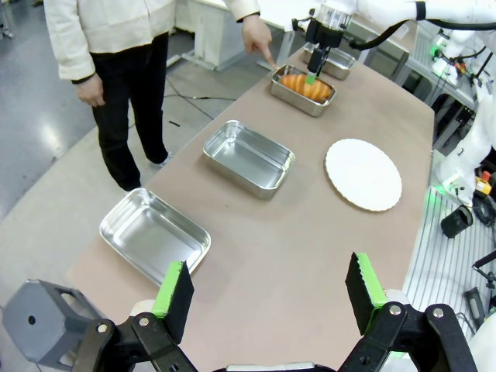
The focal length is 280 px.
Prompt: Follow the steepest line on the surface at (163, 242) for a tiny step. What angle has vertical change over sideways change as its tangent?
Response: 0 deg

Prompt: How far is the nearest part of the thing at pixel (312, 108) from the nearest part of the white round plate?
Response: 9 cm

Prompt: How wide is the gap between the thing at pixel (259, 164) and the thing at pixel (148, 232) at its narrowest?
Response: 13 cm

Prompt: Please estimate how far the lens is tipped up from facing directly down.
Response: 34 deg

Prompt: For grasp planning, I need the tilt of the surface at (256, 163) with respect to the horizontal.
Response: 5 deg

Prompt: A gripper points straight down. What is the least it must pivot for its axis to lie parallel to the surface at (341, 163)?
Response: 83 deg

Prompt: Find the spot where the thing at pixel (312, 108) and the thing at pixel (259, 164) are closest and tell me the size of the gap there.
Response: 19 cm

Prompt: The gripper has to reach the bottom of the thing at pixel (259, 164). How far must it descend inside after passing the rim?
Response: 5 cm

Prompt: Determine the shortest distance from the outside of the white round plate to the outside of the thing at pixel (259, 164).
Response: 10 cm

